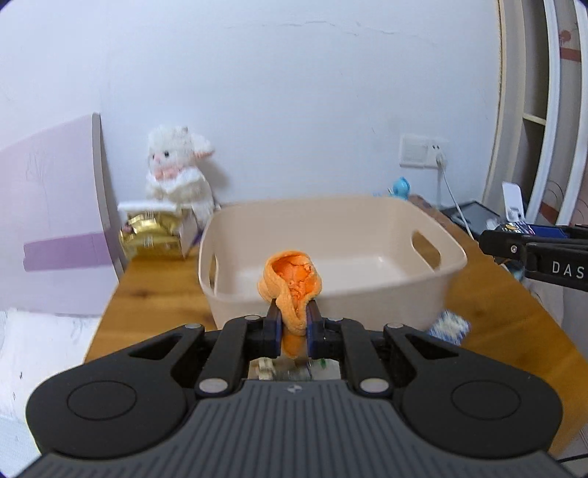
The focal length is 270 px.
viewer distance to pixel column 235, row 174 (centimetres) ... 66
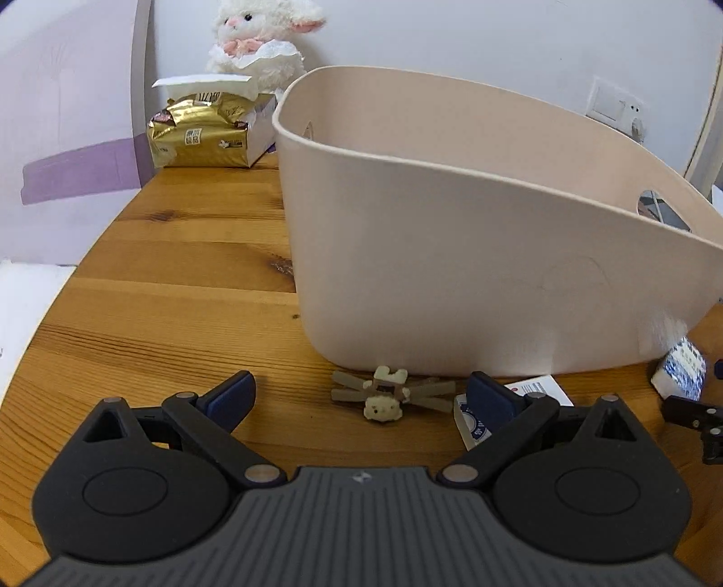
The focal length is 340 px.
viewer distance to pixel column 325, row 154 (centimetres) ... 8
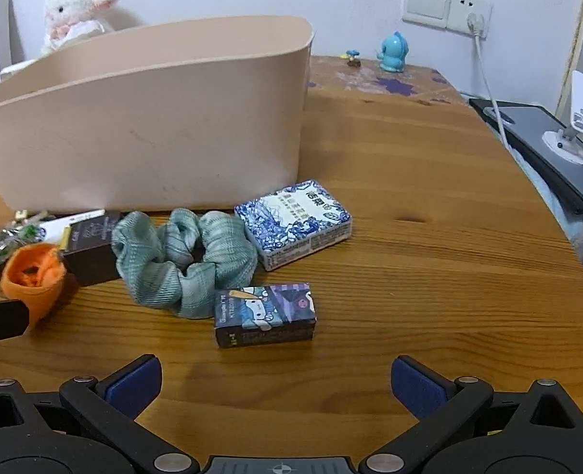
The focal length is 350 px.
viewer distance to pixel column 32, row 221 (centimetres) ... 24
